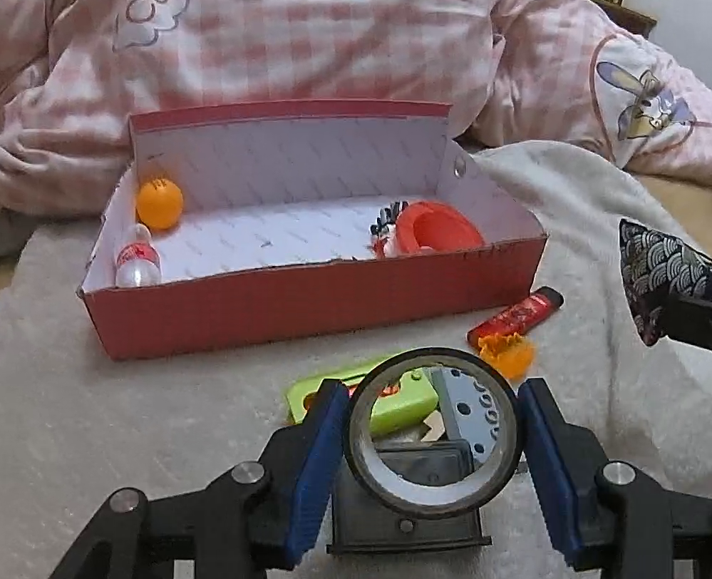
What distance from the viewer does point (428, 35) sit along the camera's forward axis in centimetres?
36.1

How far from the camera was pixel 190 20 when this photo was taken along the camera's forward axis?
0.298m

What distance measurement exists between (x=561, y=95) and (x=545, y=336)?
0.379 metres

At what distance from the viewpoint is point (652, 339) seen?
0.147 m

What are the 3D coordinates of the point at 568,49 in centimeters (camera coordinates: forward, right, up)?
(46.2, 26.8, 31.9)

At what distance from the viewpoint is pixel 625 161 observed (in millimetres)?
517

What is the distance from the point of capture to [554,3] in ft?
1.547

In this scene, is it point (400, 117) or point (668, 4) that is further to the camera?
point (668, 4)

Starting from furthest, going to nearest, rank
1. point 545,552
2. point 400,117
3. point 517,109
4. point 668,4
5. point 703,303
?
point 668,4 → point 517,109 → point 400,117 → point 545,552 → point 703,303

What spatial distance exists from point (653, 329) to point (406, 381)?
4.64 inches

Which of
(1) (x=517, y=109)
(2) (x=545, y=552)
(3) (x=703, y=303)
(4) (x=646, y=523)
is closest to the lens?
(4) (x=646, y=523)

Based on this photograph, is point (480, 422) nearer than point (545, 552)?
No

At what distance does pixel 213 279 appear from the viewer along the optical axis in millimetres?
210

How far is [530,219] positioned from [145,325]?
0.246 metres

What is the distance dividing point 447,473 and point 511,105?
494 millimetres

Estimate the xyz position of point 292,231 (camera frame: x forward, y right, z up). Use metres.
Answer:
(0.336, -0.050, 0.044)

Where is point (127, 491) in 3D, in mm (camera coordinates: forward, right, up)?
(74, -48, -41)

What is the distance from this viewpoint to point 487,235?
0.331m

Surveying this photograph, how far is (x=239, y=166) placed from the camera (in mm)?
343

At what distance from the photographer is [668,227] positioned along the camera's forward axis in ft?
1.198

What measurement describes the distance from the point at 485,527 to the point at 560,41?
56.8cm

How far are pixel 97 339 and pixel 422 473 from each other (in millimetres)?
203

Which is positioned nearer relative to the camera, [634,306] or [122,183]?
[634,306]
